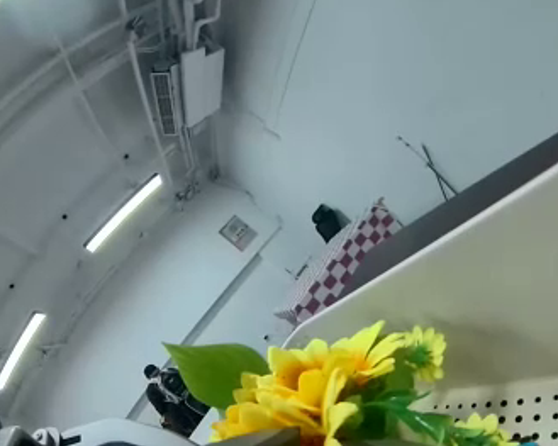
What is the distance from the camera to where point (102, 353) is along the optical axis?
3.312 meters

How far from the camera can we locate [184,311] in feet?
12.498

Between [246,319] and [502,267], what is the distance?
13.844 ft

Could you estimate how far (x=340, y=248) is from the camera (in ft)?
5.195

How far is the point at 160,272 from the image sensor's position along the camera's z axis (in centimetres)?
396.1

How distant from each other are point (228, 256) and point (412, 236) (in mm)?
3899

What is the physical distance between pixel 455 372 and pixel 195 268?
4.257 metres

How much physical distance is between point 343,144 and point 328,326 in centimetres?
263.2

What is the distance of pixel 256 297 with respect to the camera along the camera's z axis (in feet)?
13.605

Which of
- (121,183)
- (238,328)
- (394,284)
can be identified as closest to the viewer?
(394,284)

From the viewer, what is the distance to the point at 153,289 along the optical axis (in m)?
3.845

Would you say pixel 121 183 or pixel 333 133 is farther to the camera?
pixel 121 183

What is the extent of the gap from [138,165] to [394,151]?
10.084ft

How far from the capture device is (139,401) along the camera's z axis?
3.146 meters

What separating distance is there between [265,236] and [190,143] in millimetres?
1896

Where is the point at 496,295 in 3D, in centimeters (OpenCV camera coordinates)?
(12.9, 3.5, 11.6)

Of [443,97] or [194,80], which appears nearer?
[443,97]

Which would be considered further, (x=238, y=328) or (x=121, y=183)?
(x=238, y=328)

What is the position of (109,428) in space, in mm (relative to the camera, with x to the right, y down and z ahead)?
(-120, 124, 119)

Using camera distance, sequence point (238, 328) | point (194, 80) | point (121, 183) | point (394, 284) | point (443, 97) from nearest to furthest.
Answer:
point (394, 284), point (443, 97), point (194, 80), point (121, 183), point (238, 328)

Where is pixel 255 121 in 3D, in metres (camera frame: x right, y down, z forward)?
(-0.302, -1.263, 3.267)

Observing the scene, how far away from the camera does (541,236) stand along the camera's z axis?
0.289ft

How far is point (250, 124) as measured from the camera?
11.050ft
